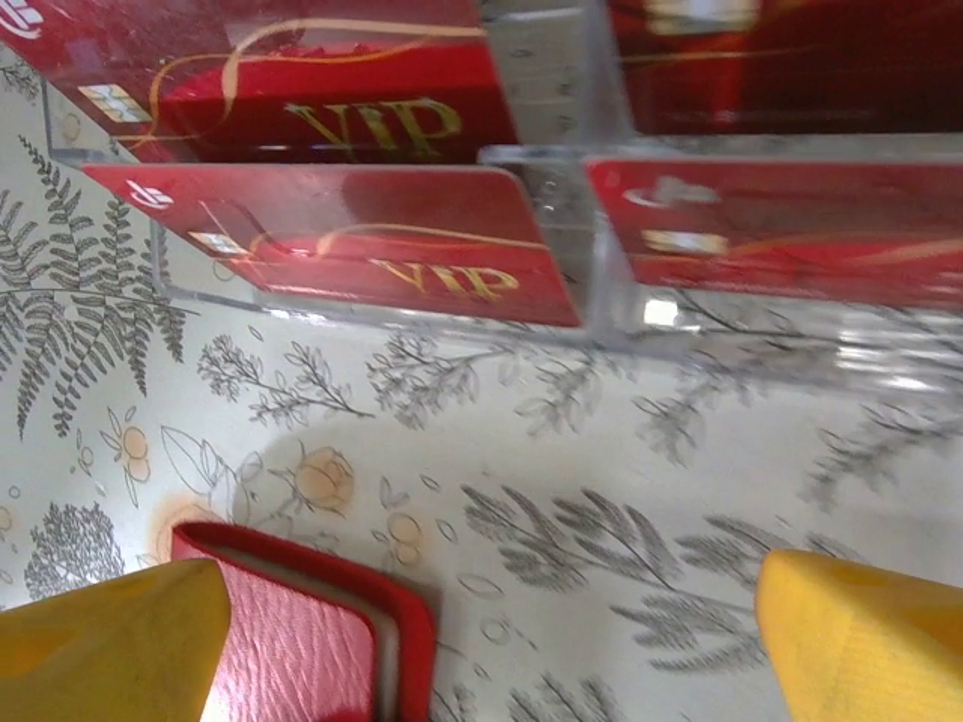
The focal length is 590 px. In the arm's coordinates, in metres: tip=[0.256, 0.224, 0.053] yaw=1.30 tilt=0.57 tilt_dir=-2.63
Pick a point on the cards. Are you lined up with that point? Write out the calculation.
Cards: pixel (361, 248)
Going straight down, the gripper lands at: (564, 513)
Offset right in the picture ≈ -0.029 m
Offset up in the picture ≈ 0.056 m
Picture right, in the arm's axes = (cos(yaw), sin(yaw)) = (cos(1.30), sin(1.30)) = (0.267, 0.964)
Picture up, in the arm's axes = (-sin(yaw), cos(yaw)) = (-0.964, 0.267)
Move = offset right × picture right + offset up × picture up = -0.029 × (0.267, 0.964) + 0.056 × (-0.964, 0.267) = (-0.062, -0.013) m
Goal = tip + move = (0.256, 0.224) + (-0.062, -0.013) = (0.194, 0.211) m
Distance to move = √((-0.062)² + (-0.013)²) = 0.063 m
Lined up (within 0.02 m)? 0.063 ≥ 0.02, so no
